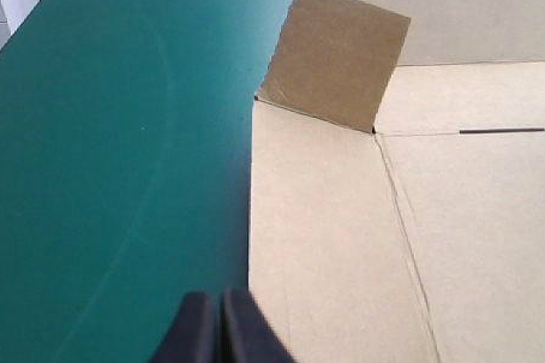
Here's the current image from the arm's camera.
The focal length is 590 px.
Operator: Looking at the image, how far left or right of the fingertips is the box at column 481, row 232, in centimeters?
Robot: 16.3 centimeters right.
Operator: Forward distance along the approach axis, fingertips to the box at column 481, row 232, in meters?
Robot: ~0.224 meters.
